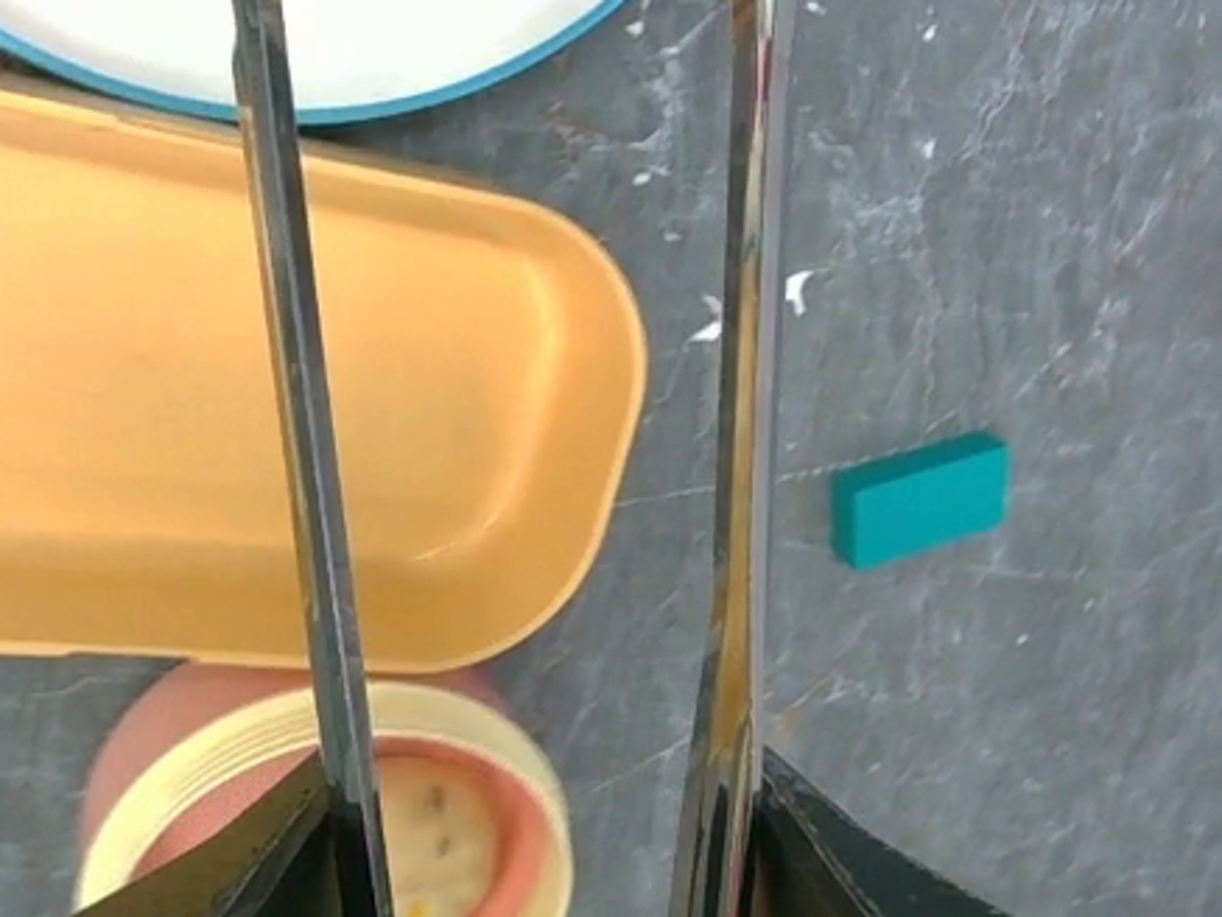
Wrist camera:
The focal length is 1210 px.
### From the camera's point of view, which is nearer: the teal block or the round pink-lined container?
The round pink-lined container

### check: width of the teal block < 5 cm?
Yes

### How much distance lies between the round pink-lined container near <211, 733> and the teal block near <921, 496>, point to point?
20 cm

